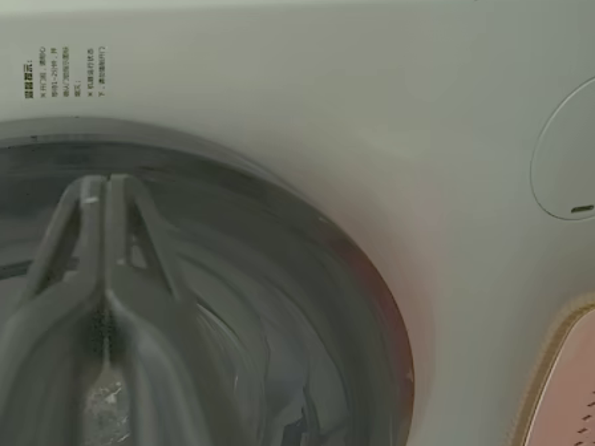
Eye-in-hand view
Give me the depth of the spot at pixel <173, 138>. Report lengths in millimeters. 379 millimeters
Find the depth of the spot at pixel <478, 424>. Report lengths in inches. 23.7 inches
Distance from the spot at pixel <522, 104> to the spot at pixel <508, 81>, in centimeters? 2.1 centimeters
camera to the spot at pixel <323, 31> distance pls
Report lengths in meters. 0.404 meters
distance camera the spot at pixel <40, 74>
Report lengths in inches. 13.6 inches
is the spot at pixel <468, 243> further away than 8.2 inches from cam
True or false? True
